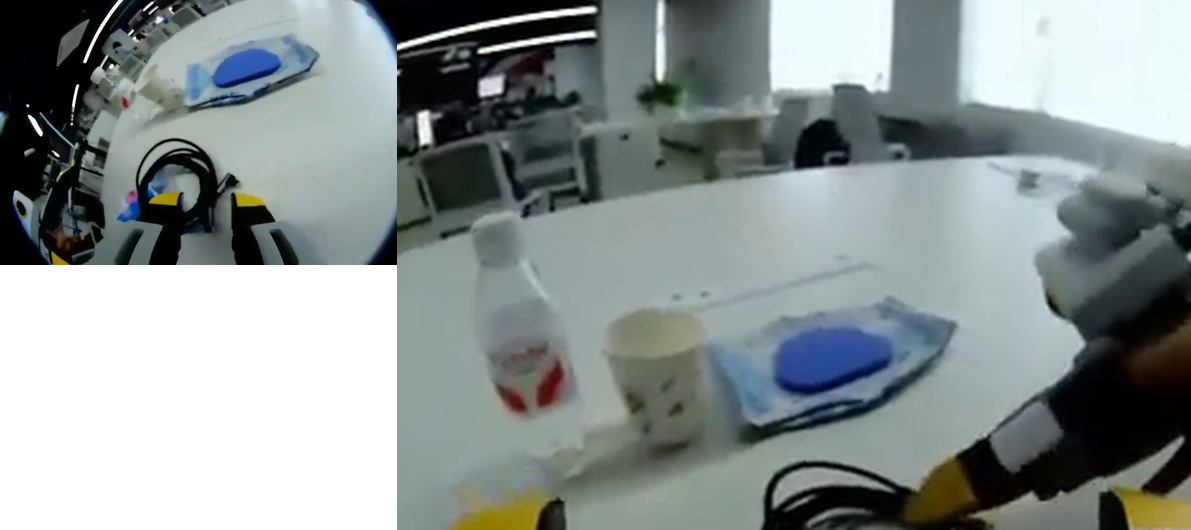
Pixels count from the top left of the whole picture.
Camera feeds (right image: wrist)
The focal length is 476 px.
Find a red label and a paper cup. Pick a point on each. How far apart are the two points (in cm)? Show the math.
Red label: at (548, 385), depth ≈ 24.4 cm
Paper cup: at (655, 376), depth ≈ 27.9 cm
Offset across the image ≈ 5.9 cm
Depth offset = 27.9 − 24.4 = 3.5 cm
Distance = √(offset across the image² + depth offset²) = √(5.9² + 3.5²) = 6.9 cm
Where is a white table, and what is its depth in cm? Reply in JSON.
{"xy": [726, 231], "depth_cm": 74.5}
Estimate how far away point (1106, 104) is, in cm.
197.9
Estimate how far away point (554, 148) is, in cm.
263.1
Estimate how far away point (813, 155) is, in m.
2.57
